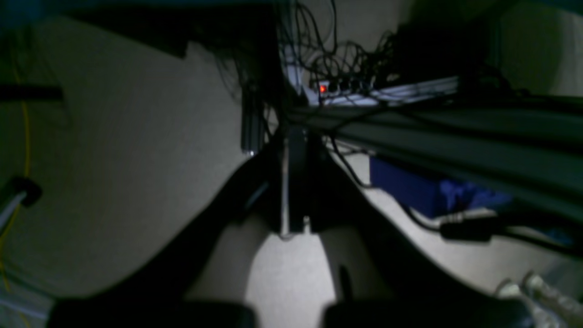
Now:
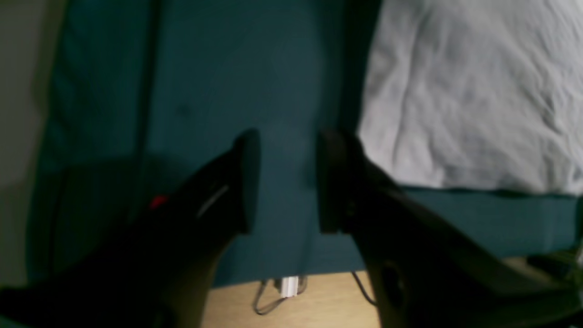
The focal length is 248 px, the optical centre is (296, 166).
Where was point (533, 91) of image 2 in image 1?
out of view
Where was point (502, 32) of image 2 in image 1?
out of view
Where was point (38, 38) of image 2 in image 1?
out of view
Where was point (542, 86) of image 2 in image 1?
out of view
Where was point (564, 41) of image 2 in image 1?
out of view
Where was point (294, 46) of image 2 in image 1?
out of view
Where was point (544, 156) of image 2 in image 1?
out of view
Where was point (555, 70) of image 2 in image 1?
out of view
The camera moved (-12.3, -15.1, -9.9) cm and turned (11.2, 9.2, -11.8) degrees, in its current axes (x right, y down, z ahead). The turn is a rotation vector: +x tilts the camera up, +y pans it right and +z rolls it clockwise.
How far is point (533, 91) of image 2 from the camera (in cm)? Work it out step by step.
Same point in image 1: out of view, so can't triangulate
Depth ≈ 22.2 cm
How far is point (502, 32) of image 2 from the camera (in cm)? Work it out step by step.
Same point in image 1: out of view, so can't triangulate
Depth ≈ 20.5 cm
